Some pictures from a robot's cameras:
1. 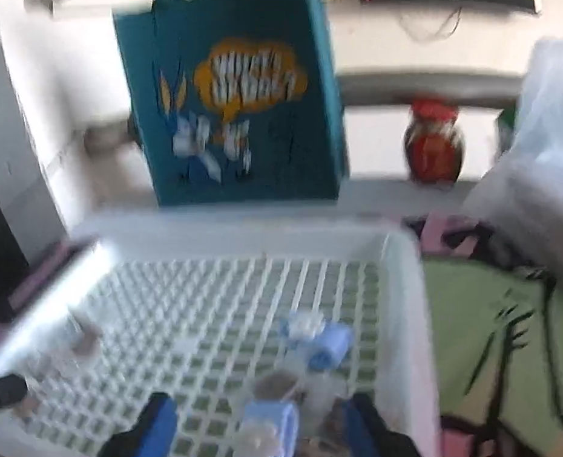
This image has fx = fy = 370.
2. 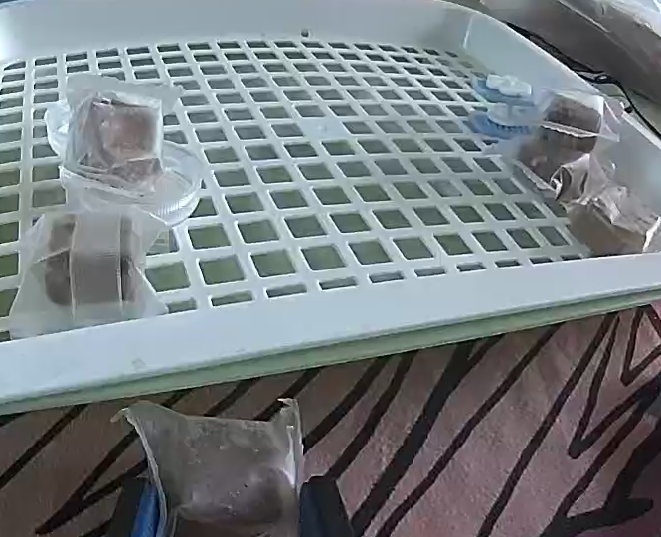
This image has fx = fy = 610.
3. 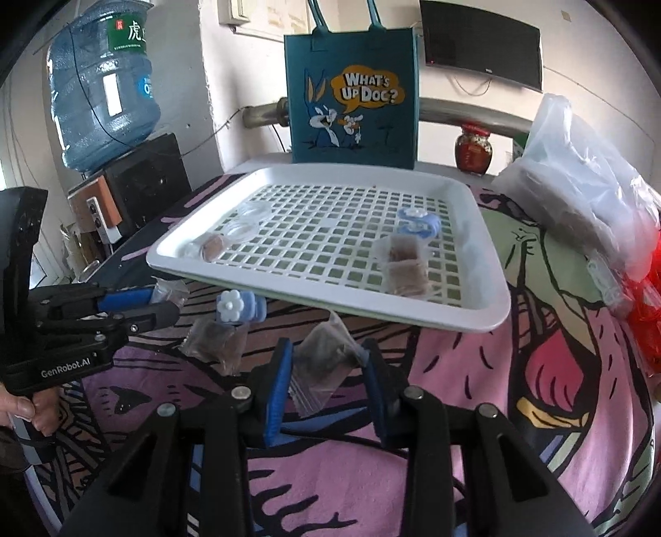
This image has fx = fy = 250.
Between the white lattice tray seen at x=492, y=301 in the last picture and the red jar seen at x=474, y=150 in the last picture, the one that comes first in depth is the white lattice tray.
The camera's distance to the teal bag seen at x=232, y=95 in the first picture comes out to 43.9 cm.
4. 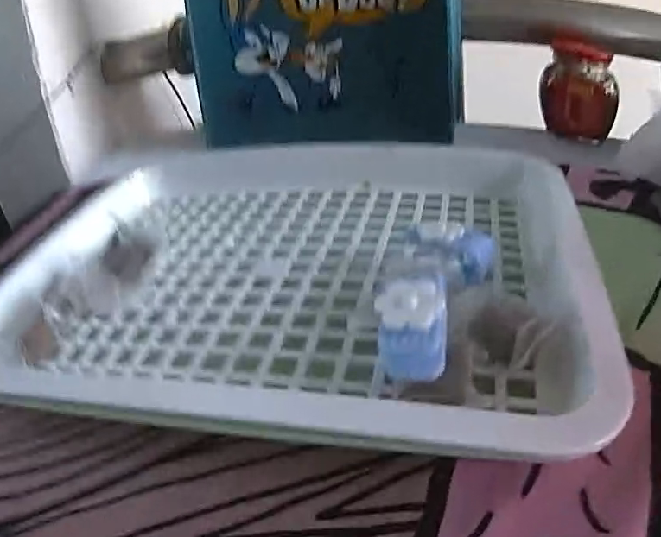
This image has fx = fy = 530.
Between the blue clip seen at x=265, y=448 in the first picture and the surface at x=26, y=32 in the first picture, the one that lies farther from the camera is the surface at x=26, y=32 in the first picture.
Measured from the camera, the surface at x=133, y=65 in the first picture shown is 42.4 cm away.
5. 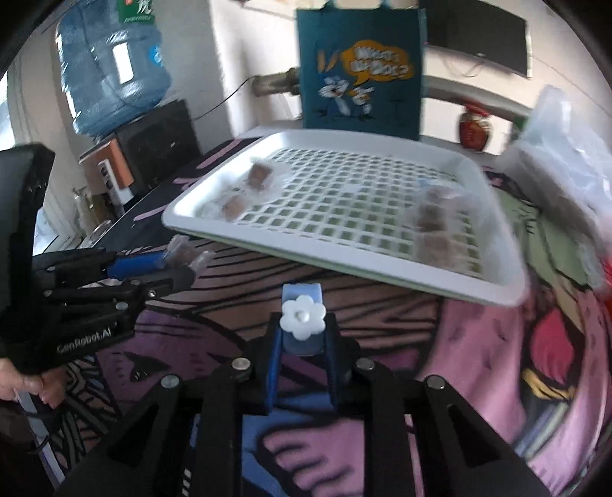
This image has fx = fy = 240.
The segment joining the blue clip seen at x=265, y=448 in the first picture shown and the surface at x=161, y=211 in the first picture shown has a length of 43.2 cm.
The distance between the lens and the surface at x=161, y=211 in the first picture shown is 50.8 cm.
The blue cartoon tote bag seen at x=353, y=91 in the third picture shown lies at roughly 38.2 cm from the camera.
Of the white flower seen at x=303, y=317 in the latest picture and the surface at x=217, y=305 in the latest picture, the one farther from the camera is the surface at x=217, y=305 in the latest picture.
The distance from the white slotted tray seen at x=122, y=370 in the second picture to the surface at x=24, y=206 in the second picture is 10.1 cm.
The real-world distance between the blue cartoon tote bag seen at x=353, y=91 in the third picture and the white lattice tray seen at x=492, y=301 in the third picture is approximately 44.7 cm.
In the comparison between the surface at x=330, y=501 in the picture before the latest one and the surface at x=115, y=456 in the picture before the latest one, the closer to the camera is the surface at x=330, y=501 in the picture before the latest one.
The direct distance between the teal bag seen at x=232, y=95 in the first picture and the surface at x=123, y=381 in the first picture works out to 35.0 cm.
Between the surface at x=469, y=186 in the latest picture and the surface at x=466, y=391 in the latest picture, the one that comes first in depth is the surface at x=466, y=391 in the latest picture.
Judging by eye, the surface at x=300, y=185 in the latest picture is 25.1 cm from the camera.
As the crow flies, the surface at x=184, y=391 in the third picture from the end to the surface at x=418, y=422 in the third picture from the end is 14.9 cm.
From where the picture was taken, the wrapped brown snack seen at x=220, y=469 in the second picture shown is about 11.7 cm away.
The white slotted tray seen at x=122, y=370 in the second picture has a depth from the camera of 10.9 cm.
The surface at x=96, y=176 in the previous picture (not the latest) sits 54.2 cm from the camera.
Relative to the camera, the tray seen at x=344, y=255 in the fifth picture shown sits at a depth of 13.4 cm.
